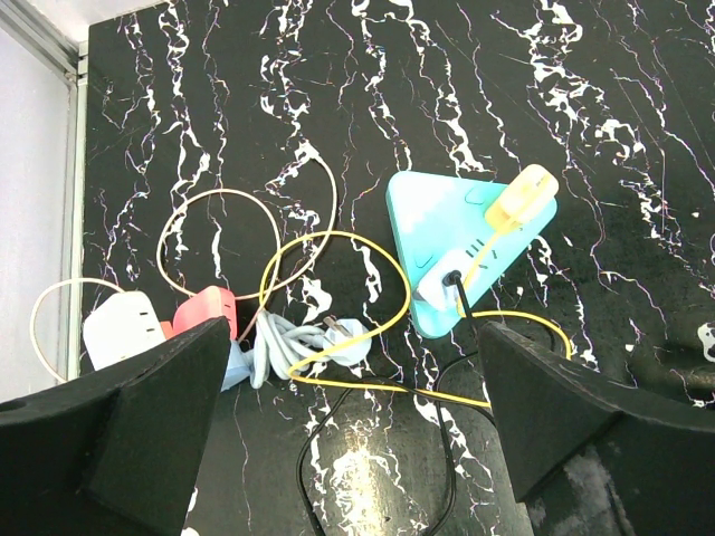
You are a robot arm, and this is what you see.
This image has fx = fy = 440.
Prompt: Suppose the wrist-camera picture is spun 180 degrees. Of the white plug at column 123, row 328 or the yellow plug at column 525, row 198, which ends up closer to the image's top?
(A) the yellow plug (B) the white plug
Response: B

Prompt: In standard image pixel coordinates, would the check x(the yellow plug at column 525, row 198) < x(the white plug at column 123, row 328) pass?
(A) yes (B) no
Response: B

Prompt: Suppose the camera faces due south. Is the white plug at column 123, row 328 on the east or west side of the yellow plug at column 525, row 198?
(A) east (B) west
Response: A

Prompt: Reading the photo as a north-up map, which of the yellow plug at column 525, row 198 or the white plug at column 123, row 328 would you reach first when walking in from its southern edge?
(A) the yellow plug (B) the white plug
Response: B

